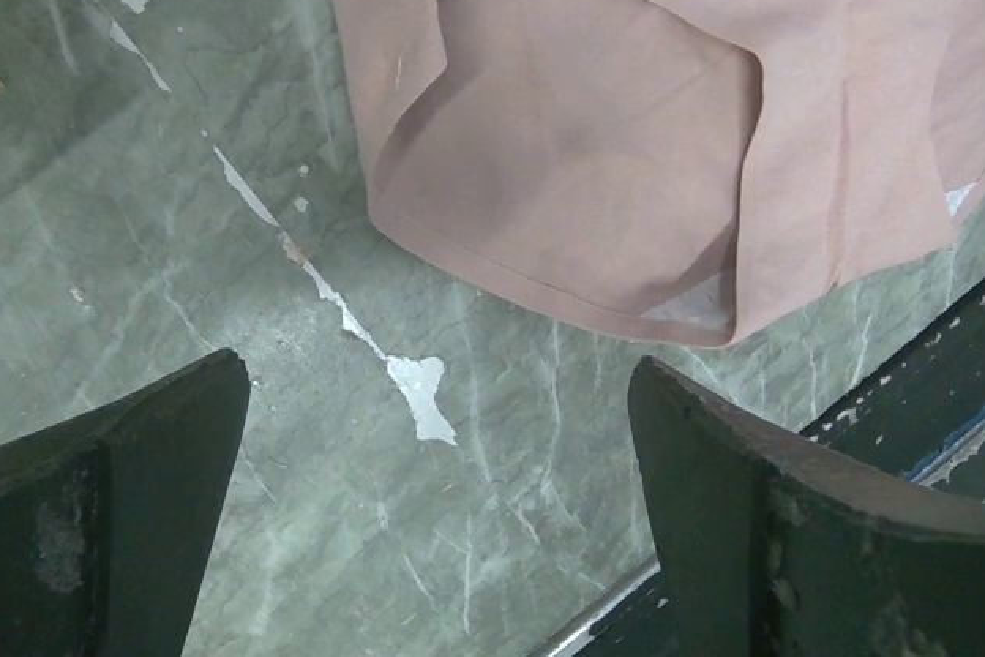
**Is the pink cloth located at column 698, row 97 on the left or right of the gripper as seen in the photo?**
right

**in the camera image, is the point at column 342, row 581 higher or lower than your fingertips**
lower

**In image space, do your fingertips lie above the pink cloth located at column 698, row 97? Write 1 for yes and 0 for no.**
0

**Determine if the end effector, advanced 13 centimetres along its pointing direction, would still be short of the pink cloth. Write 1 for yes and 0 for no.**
0

